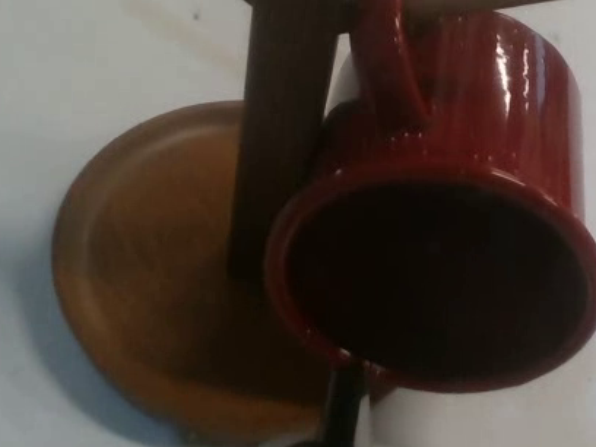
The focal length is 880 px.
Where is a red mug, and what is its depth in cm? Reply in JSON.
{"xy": [433, 256], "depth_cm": 31.6}
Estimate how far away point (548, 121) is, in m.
0.260
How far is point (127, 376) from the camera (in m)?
0.299
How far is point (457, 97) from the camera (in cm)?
24.7
